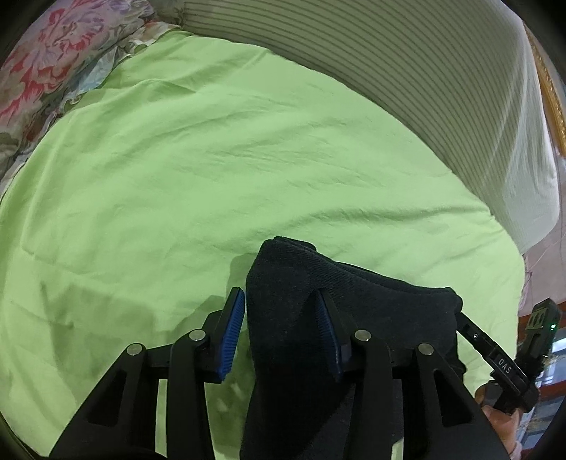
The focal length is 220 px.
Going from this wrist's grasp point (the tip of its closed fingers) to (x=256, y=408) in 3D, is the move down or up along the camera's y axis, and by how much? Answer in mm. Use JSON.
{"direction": "down", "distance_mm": 72}

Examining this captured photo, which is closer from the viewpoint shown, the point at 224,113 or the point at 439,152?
the point at 224,113

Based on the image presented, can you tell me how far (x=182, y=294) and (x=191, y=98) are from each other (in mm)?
175

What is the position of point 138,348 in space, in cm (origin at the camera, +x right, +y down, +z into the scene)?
(-5.6, 4.3, 6.4)

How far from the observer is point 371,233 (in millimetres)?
201

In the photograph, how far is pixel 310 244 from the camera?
0.176 m

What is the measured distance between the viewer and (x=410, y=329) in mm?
137

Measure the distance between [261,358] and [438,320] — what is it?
155 millimetres

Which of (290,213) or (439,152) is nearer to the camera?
(290,213)

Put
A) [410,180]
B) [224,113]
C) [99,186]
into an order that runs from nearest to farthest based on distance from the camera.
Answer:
[99,186]
[224,113]
[410,180]

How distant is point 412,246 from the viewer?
0.742ft

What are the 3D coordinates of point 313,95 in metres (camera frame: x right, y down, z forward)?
(0.038, -0.168, 0.215)

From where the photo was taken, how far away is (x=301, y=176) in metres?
0.193

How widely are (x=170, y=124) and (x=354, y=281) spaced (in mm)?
195

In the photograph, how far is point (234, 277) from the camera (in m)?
0.154

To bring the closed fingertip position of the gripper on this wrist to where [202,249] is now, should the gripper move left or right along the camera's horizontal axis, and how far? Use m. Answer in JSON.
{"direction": "left", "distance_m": 0.056}

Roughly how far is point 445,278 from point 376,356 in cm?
27.8

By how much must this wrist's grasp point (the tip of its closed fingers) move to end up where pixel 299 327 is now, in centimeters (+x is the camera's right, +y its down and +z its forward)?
(1.1, 1.6, -1.4)

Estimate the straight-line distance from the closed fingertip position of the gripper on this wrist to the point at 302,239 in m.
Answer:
0.062

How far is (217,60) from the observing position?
0.573ft

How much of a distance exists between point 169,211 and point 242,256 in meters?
0.065

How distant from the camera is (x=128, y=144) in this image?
13.9 cm

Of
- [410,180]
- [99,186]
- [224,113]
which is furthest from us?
[410,180]

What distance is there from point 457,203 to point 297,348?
360 millimetres

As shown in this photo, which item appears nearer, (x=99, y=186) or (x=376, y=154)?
(x=99, y=186)

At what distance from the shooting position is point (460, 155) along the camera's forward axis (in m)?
0.265

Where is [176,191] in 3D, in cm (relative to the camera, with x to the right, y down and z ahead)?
(-8.0, -3.6, 15.2)
